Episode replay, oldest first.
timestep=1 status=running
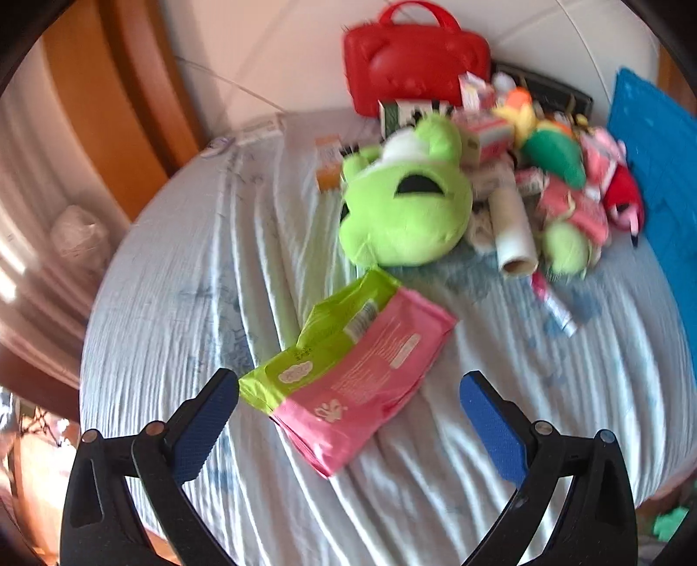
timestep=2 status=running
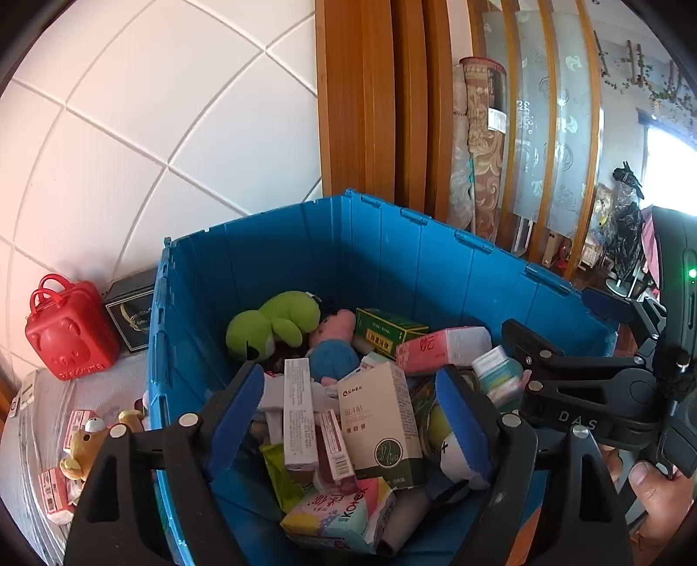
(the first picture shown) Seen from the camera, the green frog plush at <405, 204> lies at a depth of 0.193 m.
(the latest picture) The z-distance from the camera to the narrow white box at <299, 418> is 0.236 m.
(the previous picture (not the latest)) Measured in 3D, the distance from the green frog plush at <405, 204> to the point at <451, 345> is 0.126 m.
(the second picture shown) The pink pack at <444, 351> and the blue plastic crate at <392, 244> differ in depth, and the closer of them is the pink pack.
